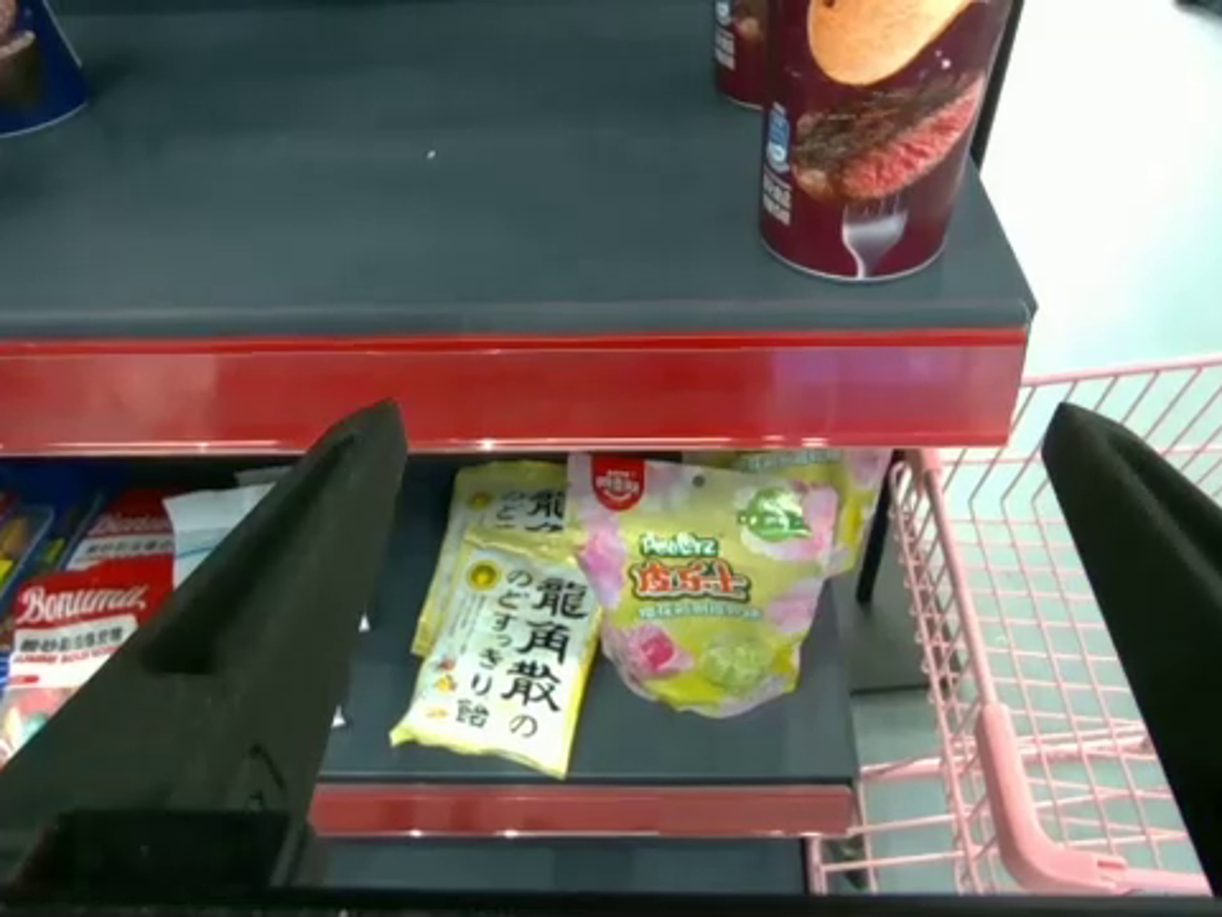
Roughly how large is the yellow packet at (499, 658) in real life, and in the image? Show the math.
Actual span ~ 16.0 cm
Edges: (478, 753), (524, 549)
Apparent span = sqrt((524 - 478)**2 + (753 - 549)**2) = 209 px
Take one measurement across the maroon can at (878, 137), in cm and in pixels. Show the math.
Actual span ~ 6.1 cm
Edges: (764, 133), (967, 141)
Apparent span = sqrt((967 - 764)**2 + (141 - 133)**2) = 203 px
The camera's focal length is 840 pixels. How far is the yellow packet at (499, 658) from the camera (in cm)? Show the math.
Depth = focal length * actual span / apparent span = 840 * 16.0 / 209 = 64.3 cm
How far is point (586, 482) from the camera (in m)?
0.534
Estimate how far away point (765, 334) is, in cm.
26.7
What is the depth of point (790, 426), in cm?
27.9
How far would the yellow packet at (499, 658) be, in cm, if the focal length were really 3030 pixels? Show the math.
Depth = focal length * actual span / apparent span = 3030 * 16.0 / 209 = 232.0 cm
